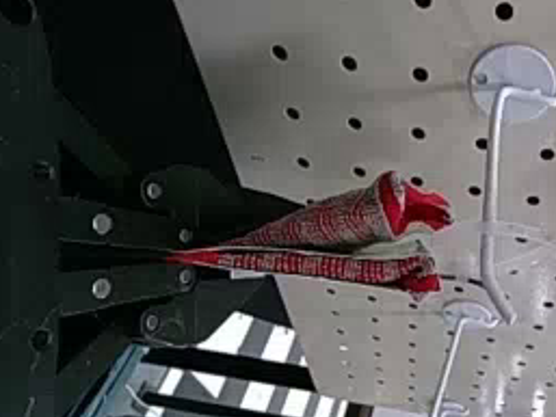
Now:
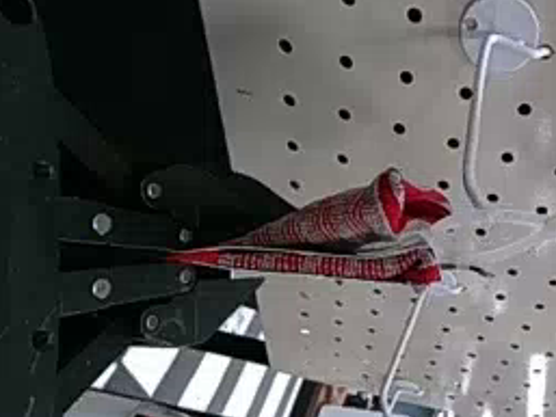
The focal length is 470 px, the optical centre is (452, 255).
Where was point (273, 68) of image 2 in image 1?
[283, 134]
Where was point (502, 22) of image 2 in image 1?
[514, 75]
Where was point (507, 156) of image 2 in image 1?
[533, 199]
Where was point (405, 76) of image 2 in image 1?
[417, 132]
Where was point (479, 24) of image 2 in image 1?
[489, 79]
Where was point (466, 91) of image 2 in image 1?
[482, 142]
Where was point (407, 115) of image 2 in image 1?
[424, 168]
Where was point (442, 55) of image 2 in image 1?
[453, 109]
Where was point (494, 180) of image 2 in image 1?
[521, 222]
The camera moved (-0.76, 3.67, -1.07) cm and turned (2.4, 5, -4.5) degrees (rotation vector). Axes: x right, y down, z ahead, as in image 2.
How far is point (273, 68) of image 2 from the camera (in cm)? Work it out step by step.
Same point in image 1: (283, 134)
Lens distortion: small
With the camera's turn undone = (283, 134) rotated by (-2.4, -5, 4.5) degrees = (247, 136)
Disparity in y = 136 − 68 = 68 px
Pixels from centre = 136 − 255 = -119 px
Depth = (focal length × move down − pixels from centre × move ahead) / disparity = (470 × 3.67 − (-119) × (-1.07)) / 68 = (1724.9 − 127.33) / 68 = 1597.57 / 68 = 23.5 cm
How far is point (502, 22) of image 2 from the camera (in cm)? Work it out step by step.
Same point in image 1: (514, 75)
Lens distortion: small
With the camera's turn undone = (514, 75) rotated by (-2.4, -5, 4.5) degrees = (485, 102)
Disparity in y = 102 − 22 = 80 px
Pixels from centre = 102 − 255 = -153 px
Depth = (focal length × move down − pixels from centre × move ahead) / disparity = (470 × 3.67 − (-153) × (-1.07)) / 80 = (1724.9 − 163.71) / 80 = 1561.19 / 80 = 19.5 cm
